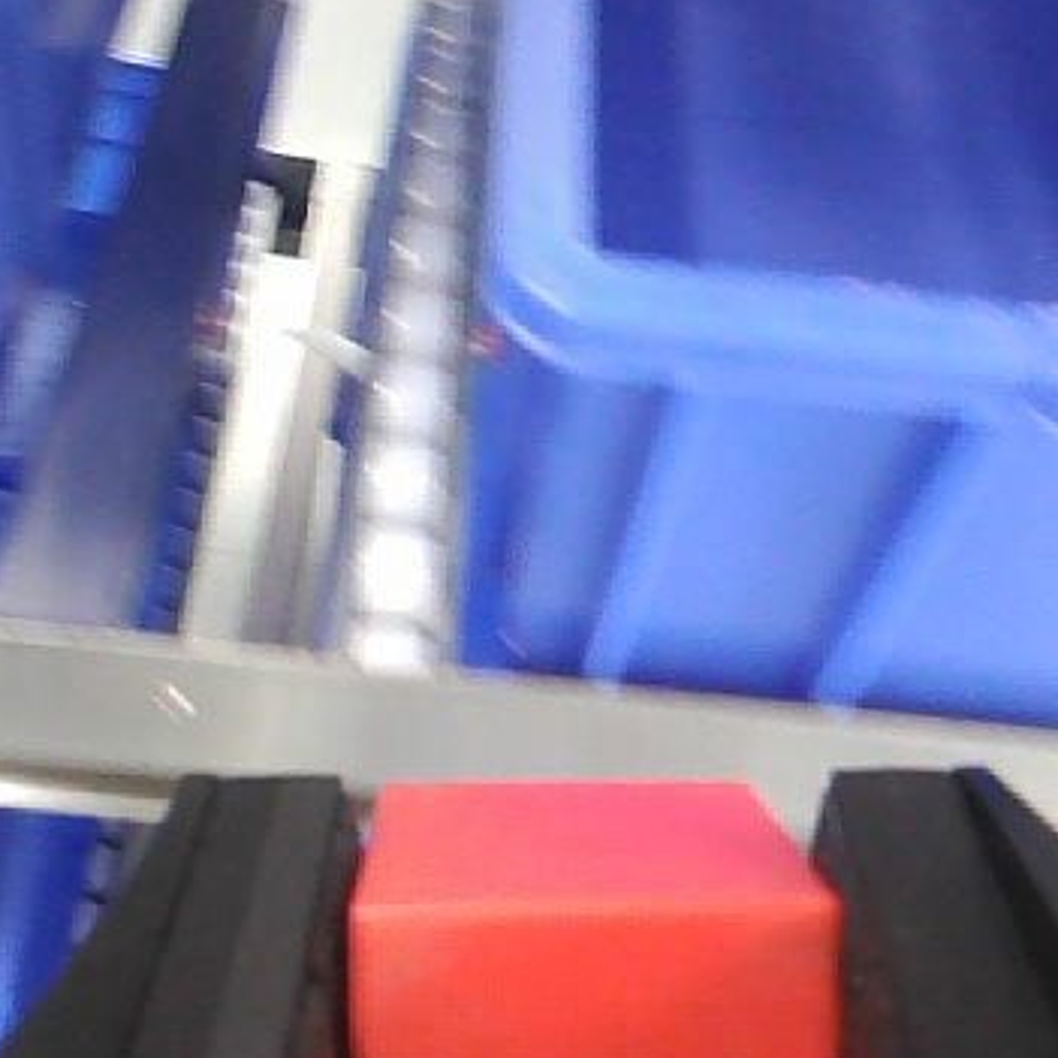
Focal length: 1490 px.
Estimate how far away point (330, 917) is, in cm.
10.0
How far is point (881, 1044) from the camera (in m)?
0.09
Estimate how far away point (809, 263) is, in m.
0.59
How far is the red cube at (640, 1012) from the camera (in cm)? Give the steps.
True size ≈ 3.3 cm
Endpoints: (354, 1012), (836, 1012)
Size in the image = 836 − 354 = 482 px
Depth = focal length × true size / size in the image = 1490 × 3.3 / 482 = 10.2 cm
